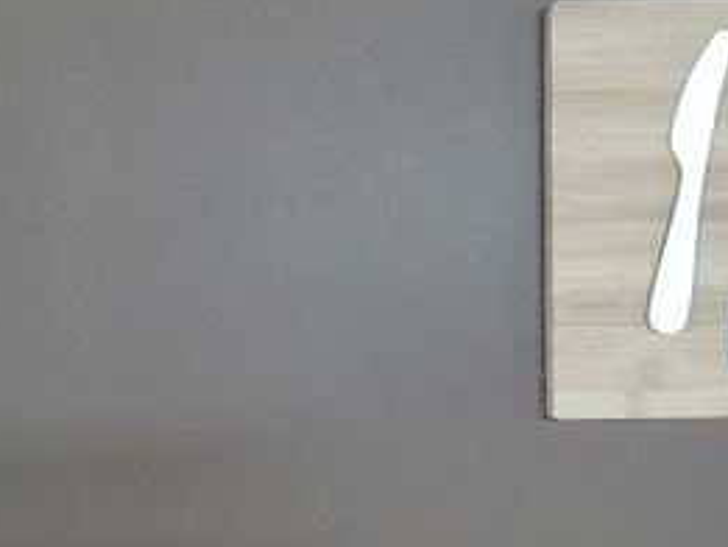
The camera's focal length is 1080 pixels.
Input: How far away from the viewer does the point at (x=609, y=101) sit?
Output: 0.633 m.
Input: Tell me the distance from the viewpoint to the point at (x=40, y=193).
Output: 0.622 m or so.
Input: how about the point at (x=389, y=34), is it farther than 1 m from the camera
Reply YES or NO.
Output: NO
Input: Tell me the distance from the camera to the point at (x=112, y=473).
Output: Roughly 0.622 m from the viewpoint.
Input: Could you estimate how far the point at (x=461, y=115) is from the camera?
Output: Somewhere near 0.640 m.
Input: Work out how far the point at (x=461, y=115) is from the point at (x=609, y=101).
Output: Roughly 0.083 m.
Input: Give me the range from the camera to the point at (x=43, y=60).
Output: Depth: 0.623 m.
